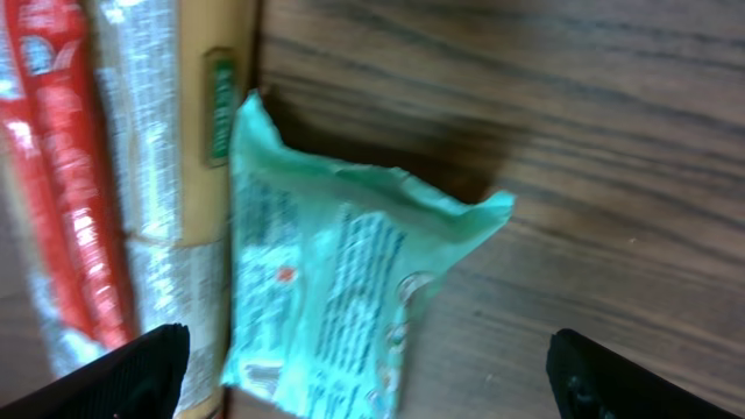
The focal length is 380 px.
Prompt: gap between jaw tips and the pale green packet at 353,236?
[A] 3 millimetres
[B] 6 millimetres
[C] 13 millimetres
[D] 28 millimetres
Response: D

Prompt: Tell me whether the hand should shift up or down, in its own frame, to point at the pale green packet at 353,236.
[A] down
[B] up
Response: B

